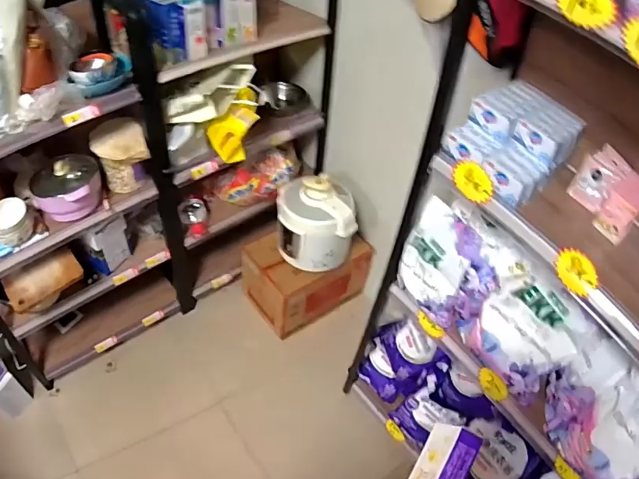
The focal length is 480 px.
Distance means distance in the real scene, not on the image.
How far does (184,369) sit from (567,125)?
1576mm

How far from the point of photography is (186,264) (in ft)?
5.751

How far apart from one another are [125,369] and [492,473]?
144.6cm

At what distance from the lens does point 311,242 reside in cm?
167.7

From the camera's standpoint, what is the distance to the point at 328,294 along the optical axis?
1898 millimetres

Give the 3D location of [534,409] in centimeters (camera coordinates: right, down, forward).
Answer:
(56.4, 41.1, 107.4)

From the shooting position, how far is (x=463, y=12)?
0.778 meters

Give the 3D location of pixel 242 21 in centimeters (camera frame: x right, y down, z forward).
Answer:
(-19.9, -63.4, 127.1)

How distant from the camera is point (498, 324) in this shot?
1078 mm

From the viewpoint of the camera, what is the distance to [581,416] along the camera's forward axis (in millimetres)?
946

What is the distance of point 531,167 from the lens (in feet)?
2.951

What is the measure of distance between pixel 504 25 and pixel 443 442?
0.943 metres

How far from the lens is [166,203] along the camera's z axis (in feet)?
4.936

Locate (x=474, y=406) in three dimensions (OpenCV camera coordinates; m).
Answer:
(0.514, 0.514, 1.407)

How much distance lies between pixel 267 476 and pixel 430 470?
1.345m

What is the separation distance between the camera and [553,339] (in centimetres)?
99.5
